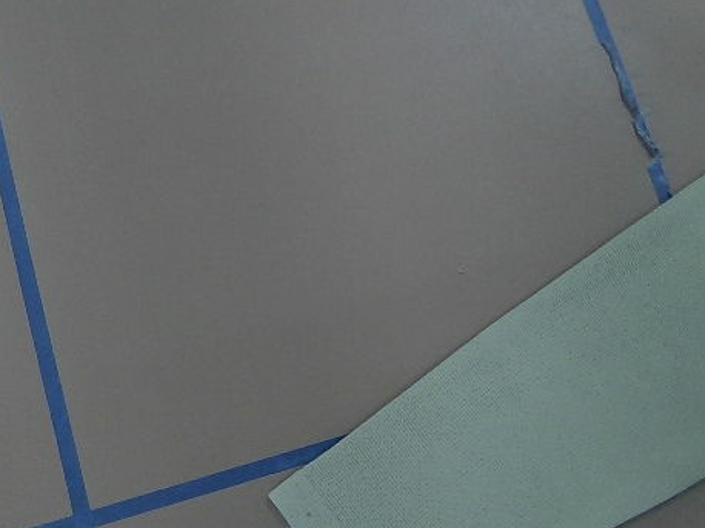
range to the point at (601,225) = 46.9 centimeters
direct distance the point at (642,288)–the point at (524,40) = 18.0 centimeters
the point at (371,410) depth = 43.1 centimeters
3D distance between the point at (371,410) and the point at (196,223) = 15.8 centimeters
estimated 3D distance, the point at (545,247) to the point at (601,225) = 4.0 centimeters
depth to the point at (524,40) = 49.0 centimeters
